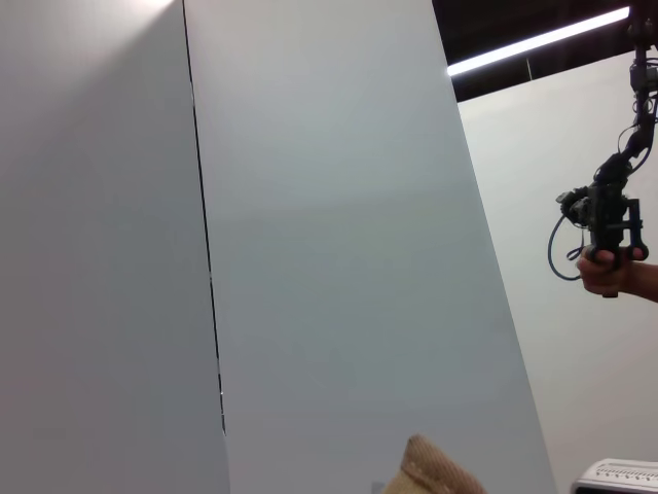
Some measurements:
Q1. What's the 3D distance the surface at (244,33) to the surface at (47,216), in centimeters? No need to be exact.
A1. ~53 centimeters.

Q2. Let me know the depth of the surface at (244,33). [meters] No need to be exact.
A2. ~1.05 meters.

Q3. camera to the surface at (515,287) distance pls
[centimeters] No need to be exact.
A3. ~288 centimeters.

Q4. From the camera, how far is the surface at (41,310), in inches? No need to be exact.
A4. ~25 inches.

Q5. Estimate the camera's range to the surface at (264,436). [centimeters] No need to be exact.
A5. ~88 centimeters.

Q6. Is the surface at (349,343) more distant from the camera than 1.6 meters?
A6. No.

